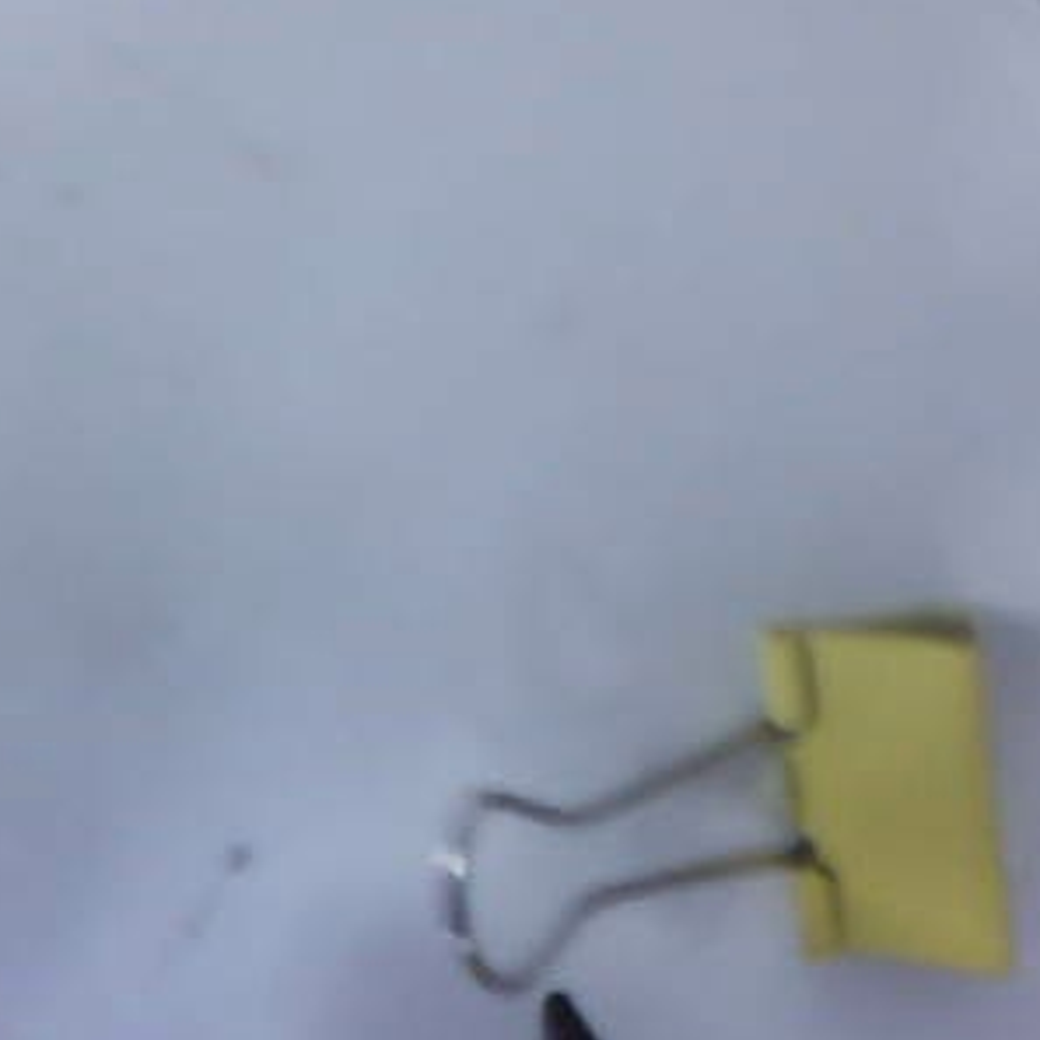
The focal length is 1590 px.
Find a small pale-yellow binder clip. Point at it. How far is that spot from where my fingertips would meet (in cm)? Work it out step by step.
Where the fingertips would meet: at (263, 1021), depth ≈ 9.6 cm
Small pale-yellow binder clip: at (877, 705), depth ≈ 12.4 cm
Ahead = object depth - fingertip depth = 12.4 - 9.6 = 2.8 cm
Right of the fingertips ≈ 4.5 cm
Down from the fingertips ≈ -1.4 cm
Straight-line distance = √(ahead² + right² + down²) = √(2.8² + 4.5² + (-1.4)²) = 5.5 cm
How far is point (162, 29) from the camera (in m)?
0.124
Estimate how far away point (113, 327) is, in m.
0.125
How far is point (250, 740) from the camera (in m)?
0.128
